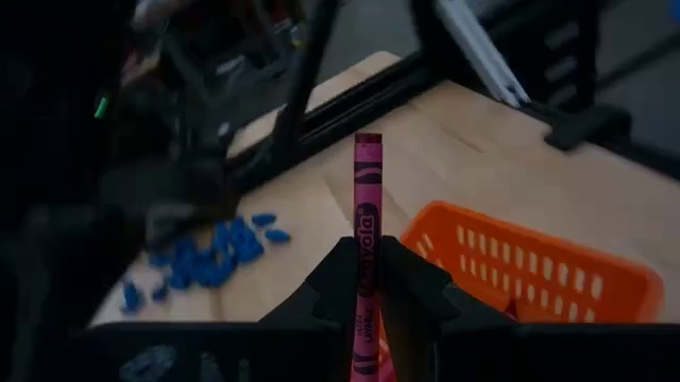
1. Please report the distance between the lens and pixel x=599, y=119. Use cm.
26.1
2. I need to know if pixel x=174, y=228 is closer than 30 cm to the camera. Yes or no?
no
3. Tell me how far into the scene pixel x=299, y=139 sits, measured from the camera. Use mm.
402
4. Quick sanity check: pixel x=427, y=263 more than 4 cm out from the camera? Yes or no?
yes
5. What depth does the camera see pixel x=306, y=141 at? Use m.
0.402
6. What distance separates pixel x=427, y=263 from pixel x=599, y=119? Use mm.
262
